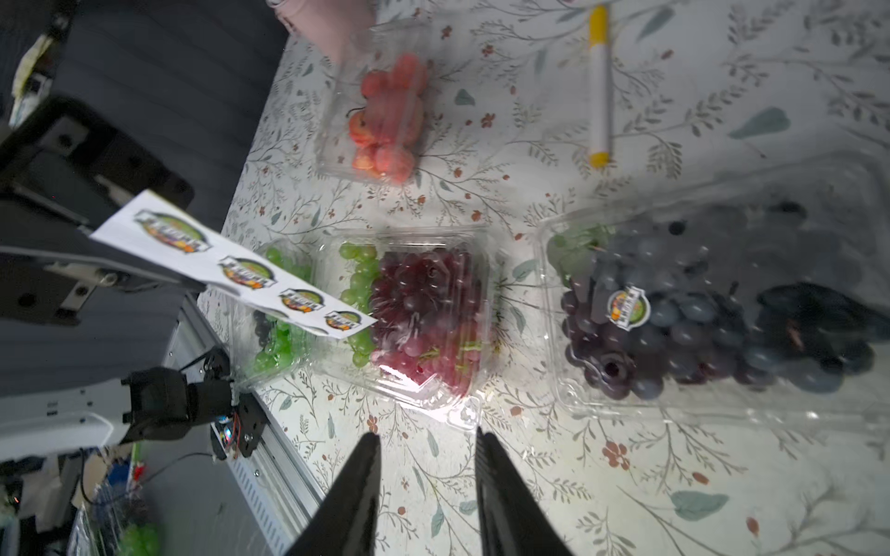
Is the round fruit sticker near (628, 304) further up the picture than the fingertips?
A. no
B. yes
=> B. yes
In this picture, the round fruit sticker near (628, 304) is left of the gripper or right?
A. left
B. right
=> B. right
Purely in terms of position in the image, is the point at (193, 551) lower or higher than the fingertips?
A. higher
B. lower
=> B. lower
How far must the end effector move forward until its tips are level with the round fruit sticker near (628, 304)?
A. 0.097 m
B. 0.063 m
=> A. 0.097 m
